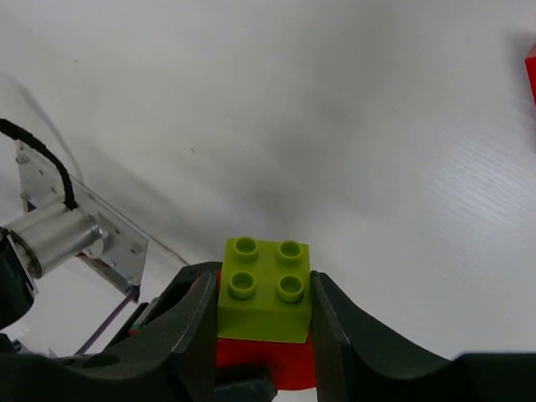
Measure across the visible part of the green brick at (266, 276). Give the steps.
Real size ≈ 3.7 cm
Opposite edges: (262, 341), (269, 242)
Size in the image = √((269 − 262)² + (341 − 242)²) = 99 px
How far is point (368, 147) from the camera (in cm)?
26.1
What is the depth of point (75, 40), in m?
0.35
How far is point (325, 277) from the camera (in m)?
0.13
